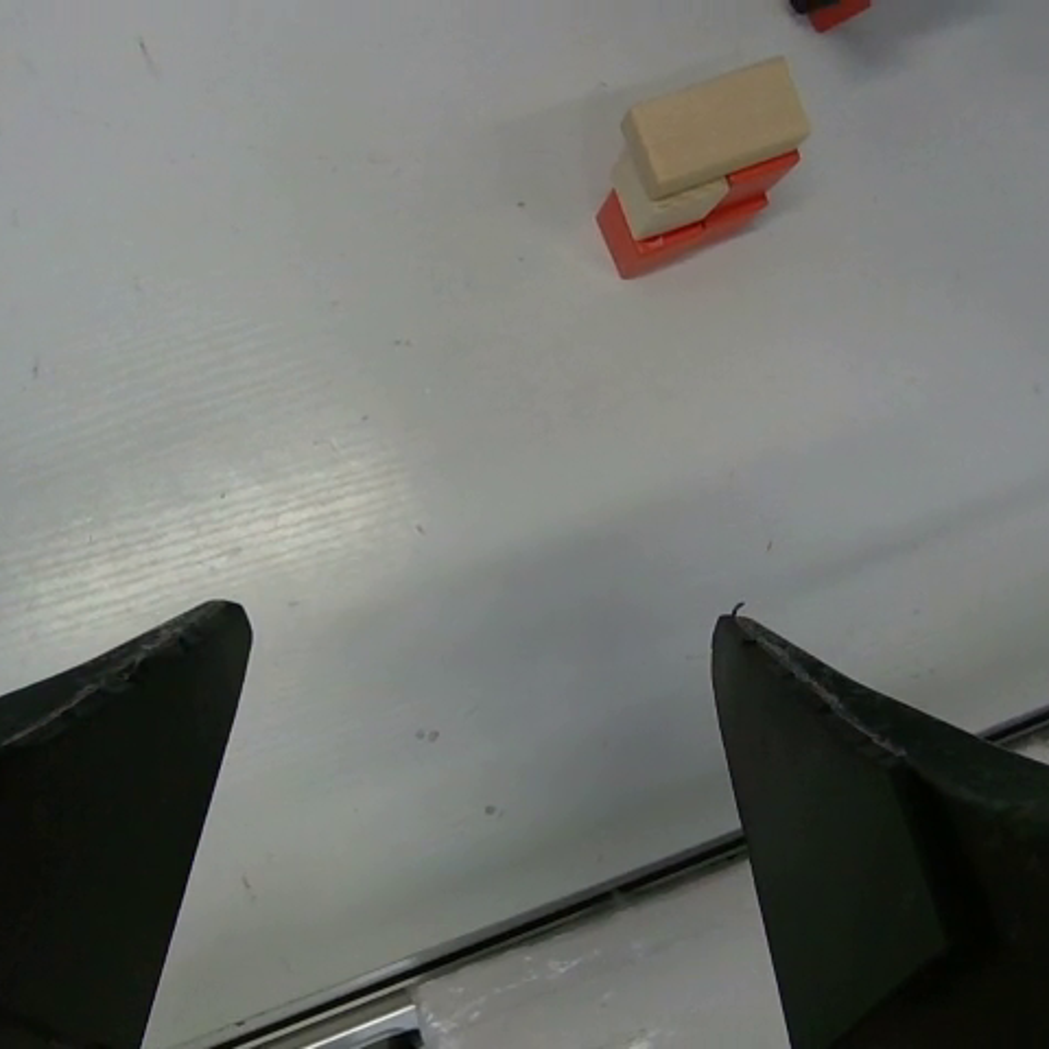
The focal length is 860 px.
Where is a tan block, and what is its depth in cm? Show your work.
Location: (731, 121)
Endpoints: (631, 158), (798, 98)
Size in the image = sqrt((798 - 631)^2 + (158 - 98)^2) = 177 px
Physical size ≈ 6.2 cm
Depth = focal length * physical size / size in the image = 860 * 6.2 / 177 = 30.1 cm
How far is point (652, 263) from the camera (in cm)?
35.5
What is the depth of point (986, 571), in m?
0.380
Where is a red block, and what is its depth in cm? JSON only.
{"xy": [637, 256], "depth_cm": 34.1}
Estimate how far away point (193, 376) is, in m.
0.340
